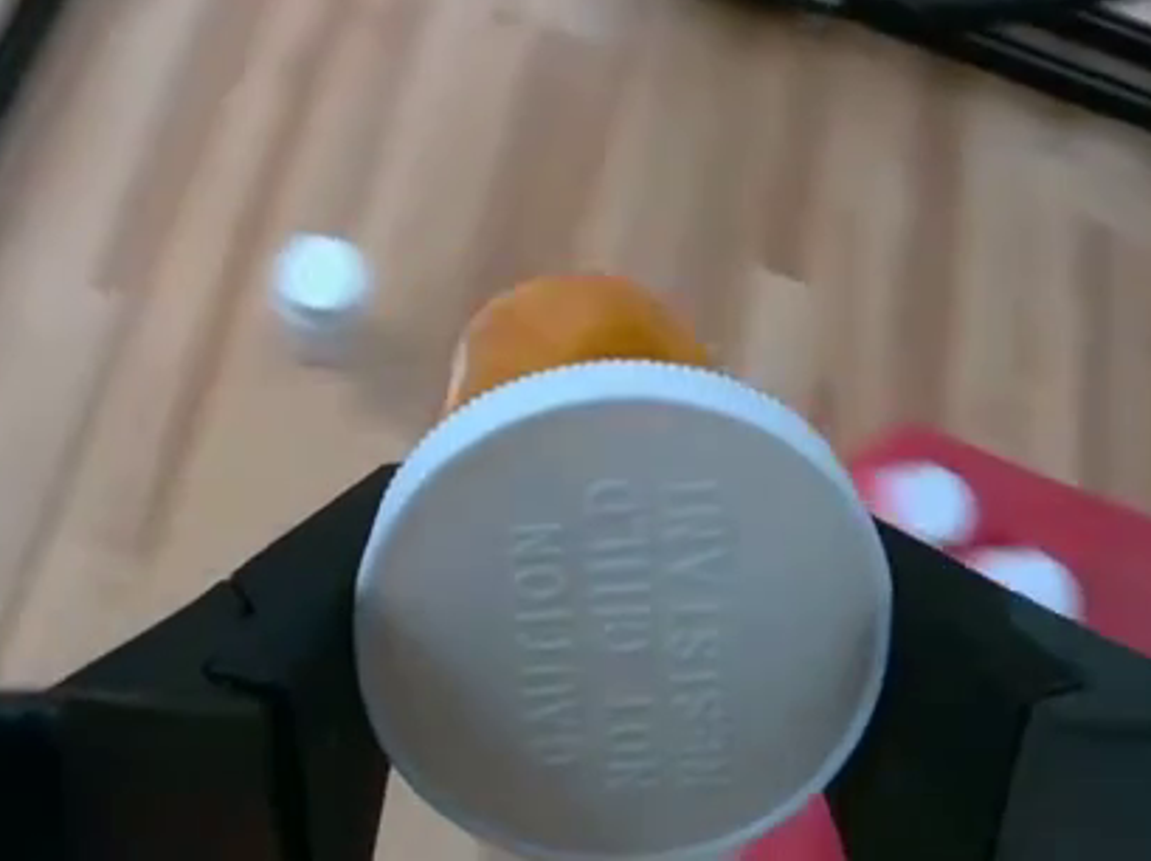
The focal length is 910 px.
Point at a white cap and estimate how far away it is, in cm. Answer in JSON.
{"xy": [623, 623], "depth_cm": 7.3}
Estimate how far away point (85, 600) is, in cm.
40.1
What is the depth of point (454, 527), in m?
0.071
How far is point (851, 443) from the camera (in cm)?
51.4
